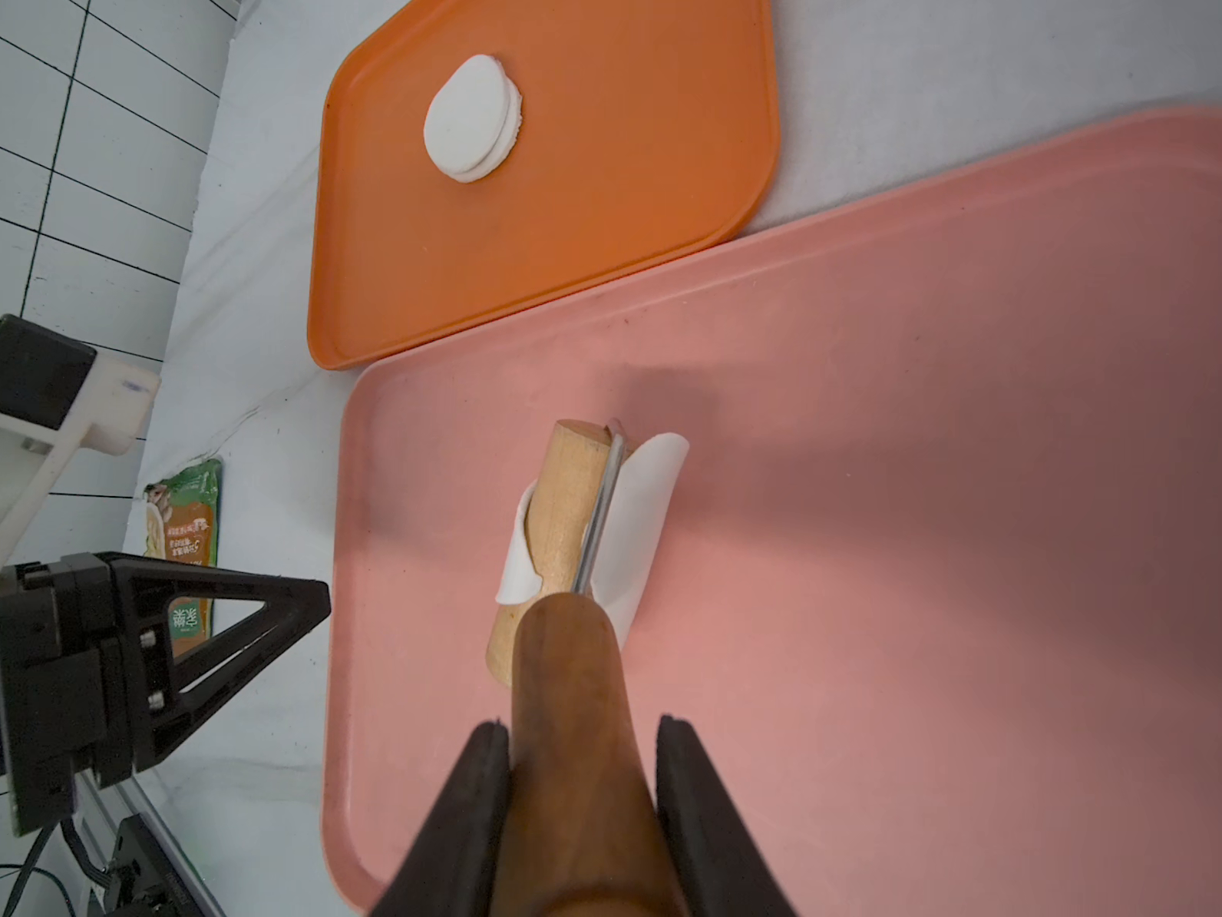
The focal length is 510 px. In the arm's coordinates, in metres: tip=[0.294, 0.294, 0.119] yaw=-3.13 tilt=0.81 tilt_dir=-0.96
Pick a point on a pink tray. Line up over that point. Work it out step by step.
Pink tray: pixel (985, 633)
Where the gripper would land: (588, 750)
Offset right in the picture: about 0.073 m
Offset up in the picture: about 0.013 m
Picture right, in the arm's axes = (cos(yaw), sin(yaw)) = (cos(-3.13), sin(-3.13)) = (-1.000, -0.012)
Picture up, in the arm's axes = (-sin(yaw), cos(yaw)) = (0.012, -1.000)
Move = offset right * picture right + offset up * picture up = 0.073 * (-1.000, -0.012) + 0.013 * (0.012, -1.000) = (-0.073, -0.014) m
Goal = tip + move = (0.294, 0.294) + (-0.073, -0.014) = (0.221, 0.280) m
Distance to move = sqrt((-0.073)^2 + (-0.014)^2) = 0.074 m
Already lined up (within 0.02 m)? 0.074 >= 0.02, so no
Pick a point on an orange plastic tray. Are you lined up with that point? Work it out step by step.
Orange plastic tray: pixel (632, 176)
Where the gripper would land: (588, 750)
Offset right in the picture: about -0.040 m, after correcting for the viewing angle (in raw pixels, the point is right of the landing spot)
Offset up in the picture: about 0.194 m
Picture right, in the arm's axes = (cos(yaw), sin(yaw)) = (cos(-3.13), sin(-3.13)) = (-1.000, -0.012)
Picture up, in the arm's axes = (-sin(yaw), cos(yaw)) = (0.012, -1.000)
Move = offset right * picture right + offset up * picture up = -0.040 * (-1.000, -0.012) + 0.194 * (0.012, -1.000) = (0.042, -0.194) m
Goal = tip + move = (0.294, 0.294) + (0.042, -0.194) = (0.336, 0.100) m
Distance to move = sqrt(0.042^2 + (-0.194)^2) = 0.198 m
Lined up (within 0.02 m)? 0.198 >= 0.02, so no
